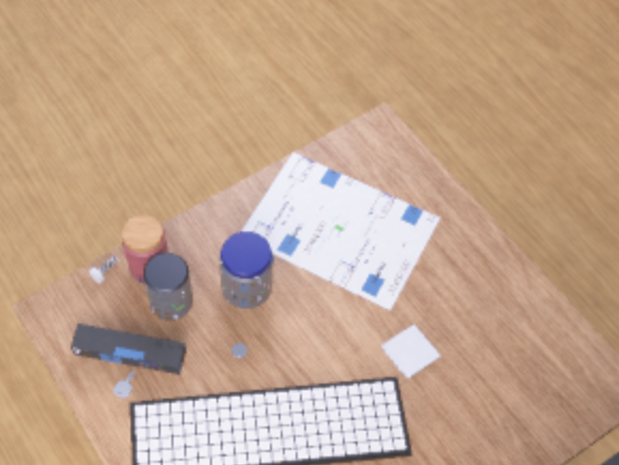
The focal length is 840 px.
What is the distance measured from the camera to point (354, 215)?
1.533 meters

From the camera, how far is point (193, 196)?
2298mm

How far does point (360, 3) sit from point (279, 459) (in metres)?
1.786

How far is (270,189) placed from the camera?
5.091 feet

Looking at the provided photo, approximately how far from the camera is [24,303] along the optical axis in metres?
1.403

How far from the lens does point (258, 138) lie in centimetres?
241.1

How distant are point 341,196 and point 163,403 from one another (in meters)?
0.507

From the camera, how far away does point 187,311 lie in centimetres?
140.4

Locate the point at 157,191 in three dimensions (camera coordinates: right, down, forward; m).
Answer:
(-0.419, -0.112, 2.299)

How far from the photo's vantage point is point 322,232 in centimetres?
151.1

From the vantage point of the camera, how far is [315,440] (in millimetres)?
1295

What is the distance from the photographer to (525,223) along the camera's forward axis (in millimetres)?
2312

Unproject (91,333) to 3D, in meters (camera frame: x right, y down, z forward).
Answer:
(-0.358, 0.164, 1.346)

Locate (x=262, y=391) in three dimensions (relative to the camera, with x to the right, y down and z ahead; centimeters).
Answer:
(-7.6, 25.4, 133.4)
